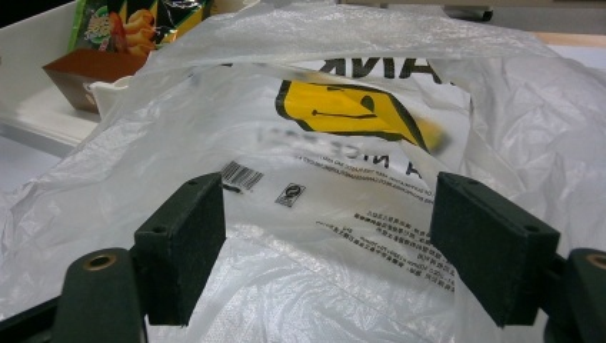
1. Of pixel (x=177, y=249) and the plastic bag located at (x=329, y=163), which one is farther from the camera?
The plastic bag located at (x=329, y=163).
